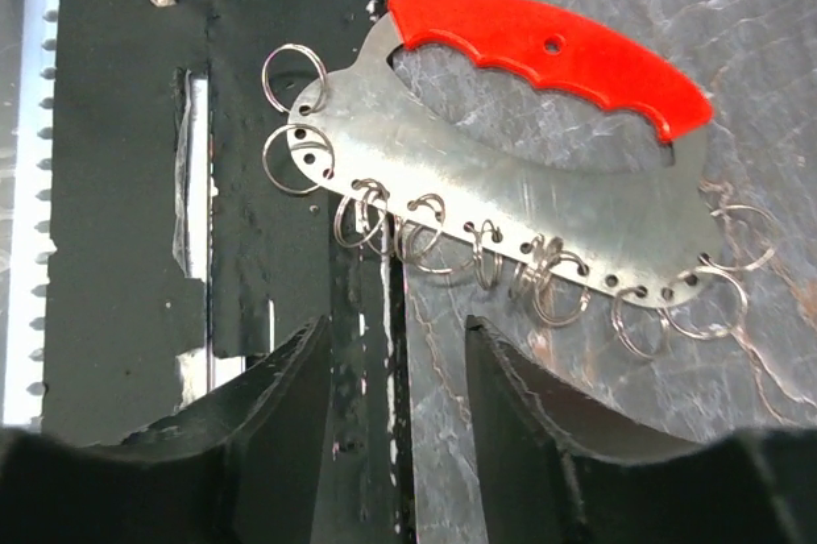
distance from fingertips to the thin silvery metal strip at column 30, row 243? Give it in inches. roughly 5 inches
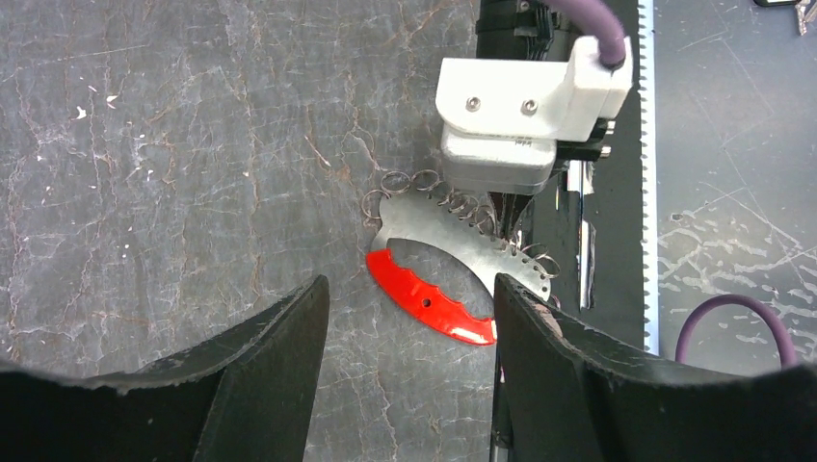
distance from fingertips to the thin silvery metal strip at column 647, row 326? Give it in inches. roughly 11 inches
